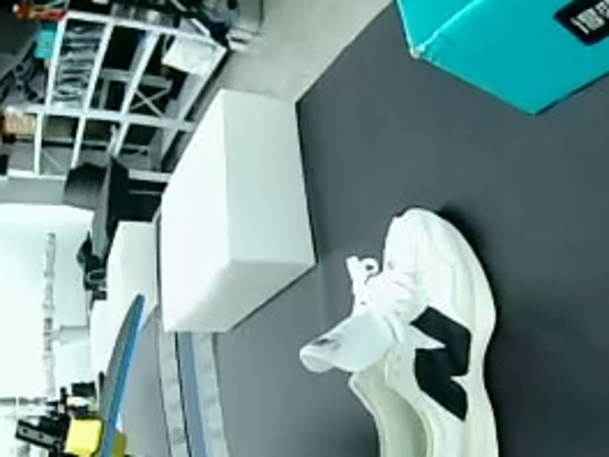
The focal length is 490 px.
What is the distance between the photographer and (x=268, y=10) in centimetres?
323.2

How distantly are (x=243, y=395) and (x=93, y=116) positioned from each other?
374.5 centimetres

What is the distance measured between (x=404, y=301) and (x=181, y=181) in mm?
609

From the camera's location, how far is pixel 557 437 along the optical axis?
0.348m

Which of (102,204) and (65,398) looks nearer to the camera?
(65,398)

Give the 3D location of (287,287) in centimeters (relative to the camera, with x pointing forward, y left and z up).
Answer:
(79.6, 2.9, -9.6)

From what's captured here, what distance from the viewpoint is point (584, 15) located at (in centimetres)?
29.0

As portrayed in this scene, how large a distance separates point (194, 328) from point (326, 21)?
6.655 feet

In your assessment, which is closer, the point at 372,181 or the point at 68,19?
the point at 372,181

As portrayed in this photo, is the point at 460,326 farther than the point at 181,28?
No

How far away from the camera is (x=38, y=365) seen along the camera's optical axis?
155.21 inches

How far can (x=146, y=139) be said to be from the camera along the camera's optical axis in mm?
4991

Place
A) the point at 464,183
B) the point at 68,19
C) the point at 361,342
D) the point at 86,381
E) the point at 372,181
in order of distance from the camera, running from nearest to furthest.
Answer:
the point at 361,342, the point at 464,183, the point at 372,181, the point at 68,19, the point at 86,381

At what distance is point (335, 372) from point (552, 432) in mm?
345

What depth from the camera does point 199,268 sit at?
0.758 m

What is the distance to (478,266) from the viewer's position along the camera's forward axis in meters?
0.446

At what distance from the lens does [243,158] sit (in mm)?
733

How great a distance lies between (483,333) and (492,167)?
0.166 m

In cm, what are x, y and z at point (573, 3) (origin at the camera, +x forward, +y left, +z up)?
(28.2, -17.7, 17.1)

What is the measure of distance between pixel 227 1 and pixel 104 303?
7.282ft

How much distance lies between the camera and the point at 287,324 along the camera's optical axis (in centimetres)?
78.5

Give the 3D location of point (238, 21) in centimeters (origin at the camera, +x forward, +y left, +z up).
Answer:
(324.6, 52.1, 148.0)

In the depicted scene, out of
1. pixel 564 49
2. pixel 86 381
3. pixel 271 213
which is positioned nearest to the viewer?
pixel 564 49
